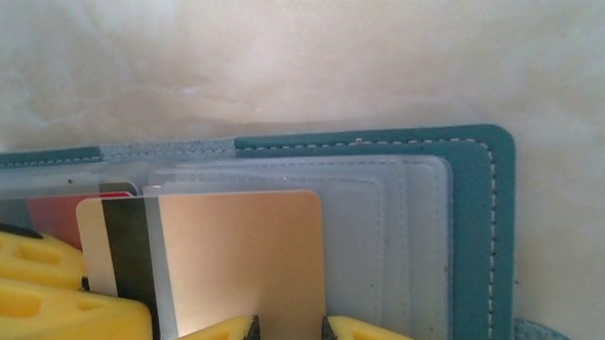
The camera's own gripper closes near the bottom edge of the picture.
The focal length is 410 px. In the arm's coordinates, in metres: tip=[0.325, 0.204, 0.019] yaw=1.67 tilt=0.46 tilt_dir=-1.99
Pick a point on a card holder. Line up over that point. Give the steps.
Card holder: pixel (474, 200)
Spot straight below the gripper: (292, 334)
Error right in the picture ≈ 0.036 m
Error up in the picture ≈ 0.035 m
Picture right, in the arm's axes = (cos(yaw), sin(yaw)) = (cos(1.67), sin(1.67)) = (-0.099, 0.995)
Picture up, in the arm's axes = (-sin(yaw), cos(yaw)) = (-0.995, -0.099)
Move = error right * picture right + error up * picture up = 0.036 * (-0.099, 0.995) + 0.035 * (-0.995, -0.099) = (-0.038, 0.032) m
Goal = tip + move = (0.325, 0.204) + (-0.038, 0.032) = (0.287, 0.236) m
Distance to move = sqrt((-0.038)^2 + 0.032^2) = 0.050 m
Lined up already (within 0.02 m)? 0.050 >= 0.02, so no
